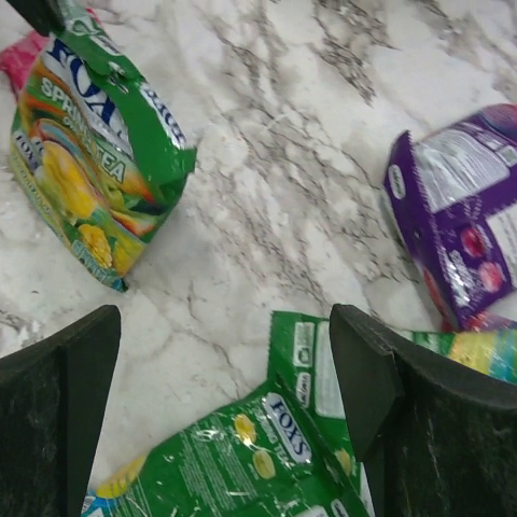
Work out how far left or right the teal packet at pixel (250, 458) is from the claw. right 1.0 cm
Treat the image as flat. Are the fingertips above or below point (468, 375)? above
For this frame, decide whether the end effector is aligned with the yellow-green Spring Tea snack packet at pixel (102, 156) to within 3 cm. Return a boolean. false
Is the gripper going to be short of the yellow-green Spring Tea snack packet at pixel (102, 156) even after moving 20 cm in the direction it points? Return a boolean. false
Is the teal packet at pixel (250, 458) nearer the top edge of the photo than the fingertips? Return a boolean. false
